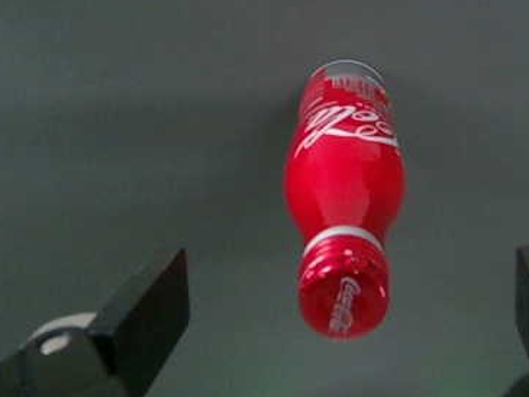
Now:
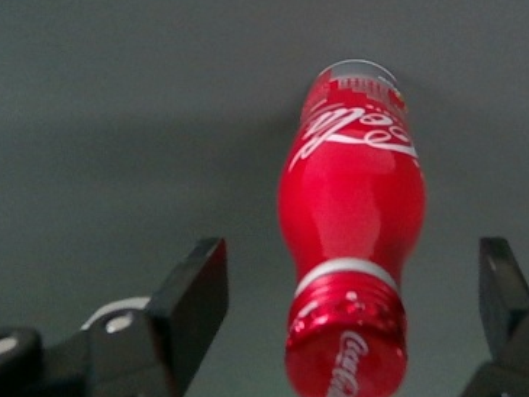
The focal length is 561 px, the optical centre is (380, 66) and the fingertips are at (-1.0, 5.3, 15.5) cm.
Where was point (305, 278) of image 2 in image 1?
[311, 241]
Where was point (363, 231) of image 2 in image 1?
[355, 205]
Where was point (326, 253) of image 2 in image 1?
[327, 222]
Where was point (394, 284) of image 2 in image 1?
[380, 245]
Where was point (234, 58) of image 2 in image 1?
[239, 57]
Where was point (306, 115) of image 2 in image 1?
[305, 109]
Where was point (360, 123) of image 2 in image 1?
[352, 119]
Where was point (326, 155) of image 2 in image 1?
[325, 146]
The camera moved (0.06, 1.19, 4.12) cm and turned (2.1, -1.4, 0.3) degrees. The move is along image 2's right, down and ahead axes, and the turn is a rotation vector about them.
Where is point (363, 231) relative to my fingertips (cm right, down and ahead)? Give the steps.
Match in image 1: (355, 205)
Lens distortion: small
Without the rotation = (355, 205) rotated by (-2.1, 1.4, -0.3) degrees = (369, 227)
Parallax in x = 369 - 363 = 6 px, too small to triangulate
Depth: about 15.4 cm
Right of the camera = (x - centre x) * depth / focal length = (363 - 380) * 15.4 / 561 = -0.5 cm
Down from the camera = (y - centre y) * depth / focal length = (231 - 66) * 15.4 / 561 = 4.5 cm
Offset = (right, down, depth) - fingertips = (-0.5, 4.5, 15.4) - (-1.0, 5.3, 15.5) = (0.5, -0.8, -0.1) cm
Would closing now pinch that exact spot? yes
